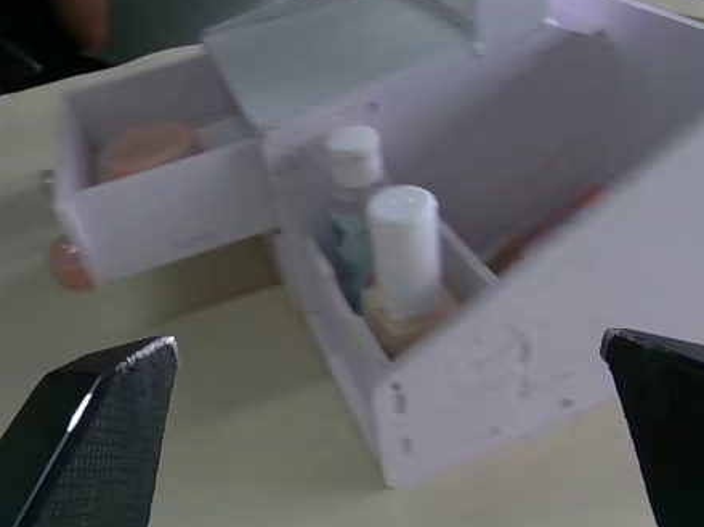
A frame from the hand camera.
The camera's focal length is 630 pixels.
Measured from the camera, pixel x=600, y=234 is 22 cm away.
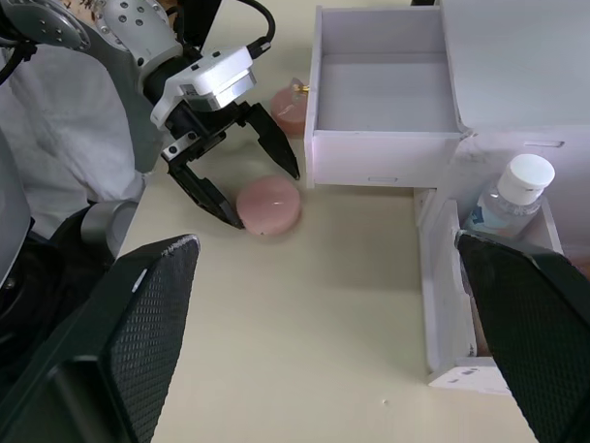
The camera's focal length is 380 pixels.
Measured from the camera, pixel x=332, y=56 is 32 cm away.
